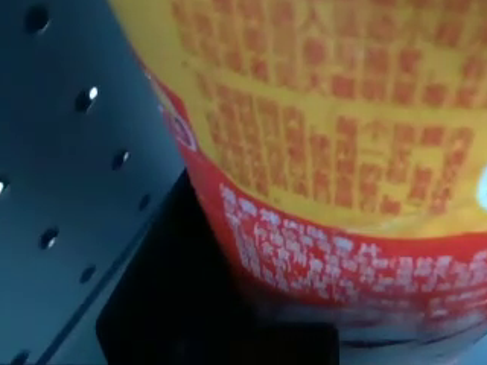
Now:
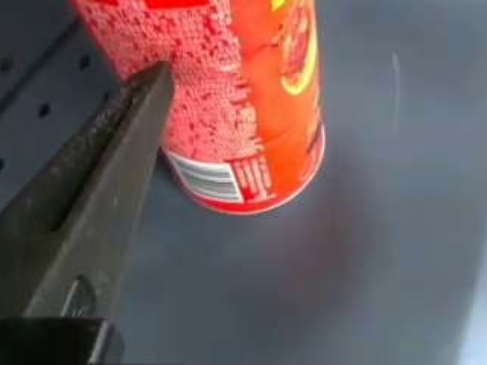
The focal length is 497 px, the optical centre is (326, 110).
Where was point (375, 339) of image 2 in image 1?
out of view
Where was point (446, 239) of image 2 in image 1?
out of view
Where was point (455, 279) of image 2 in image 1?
out of view
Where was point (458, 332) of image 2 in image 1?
out of view
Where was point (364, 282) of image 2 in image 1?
out of view
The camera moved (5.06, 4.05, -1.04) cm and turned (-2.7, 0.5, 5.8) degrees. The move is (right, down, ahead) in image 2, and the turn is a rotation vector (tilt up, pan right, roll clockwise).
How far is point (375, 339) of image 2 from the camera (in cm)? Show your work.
In image 1: out of view, so can't triangulate
Estimated depth ~ 16.0 cm
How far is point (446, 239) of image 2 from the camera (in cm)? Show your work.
In image 1: out of view, so can't triangulate
Estimated depth ~ 18.2 cm
